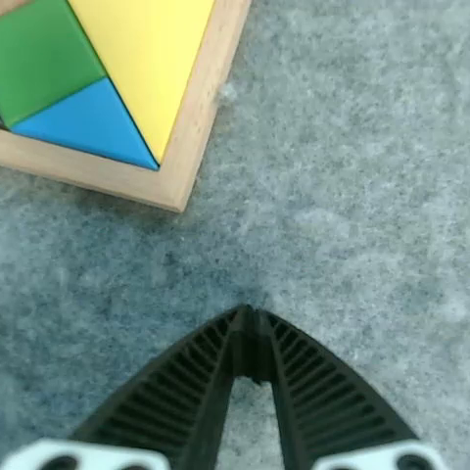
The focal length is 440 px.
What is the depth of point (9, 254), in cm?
13.3
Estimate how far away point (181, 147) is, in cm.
13.2
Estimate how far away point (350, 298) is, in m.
0.133
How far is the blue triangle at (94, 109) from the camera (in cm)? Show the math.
True span ≈ 2.3 cm
Opposite edges: (84, 150), (103, 78)
Span in pixels = √((103 - 84)² + (150 - 78)²) = 74 px
Depth = focal length · true span / span in pixels = 440 · 2.3 / 74 = 13.7 cm
